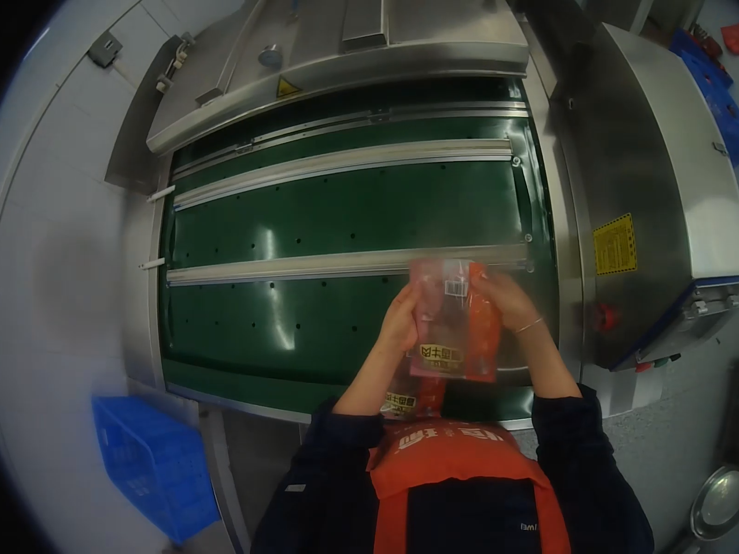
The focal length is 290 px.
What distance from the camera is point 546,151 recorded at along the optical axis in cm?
53.8

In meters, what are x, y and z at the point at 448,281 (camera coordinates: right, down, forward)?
(0.122, 0.006, 0.427)

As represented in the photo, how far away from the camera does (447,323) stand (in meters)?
0.441

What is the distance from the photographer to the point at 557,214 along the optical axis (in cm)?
53.5

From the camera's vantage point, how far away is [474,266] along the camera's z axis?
0.434m

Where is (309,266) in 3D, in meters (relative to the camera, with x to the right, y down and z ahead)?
(-0.143, -0.025, 0.673)

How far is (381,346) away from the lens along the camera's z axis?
44.0 centimetres

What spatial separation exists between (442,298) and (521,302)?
0.407 feet

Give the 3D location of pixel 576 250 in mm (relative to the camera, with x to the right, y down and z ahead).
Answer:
(473, -64, 527)

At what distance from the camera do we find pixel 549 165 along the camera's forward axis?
538 mm

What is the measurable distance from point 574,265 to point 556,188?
0.614ft

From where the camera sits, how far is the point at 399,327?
1.445ft

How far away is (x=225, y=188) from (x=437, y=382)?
0.816 metres

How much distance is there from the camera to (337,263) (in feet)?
2.149

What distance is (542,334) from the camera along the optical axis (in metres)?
0.360
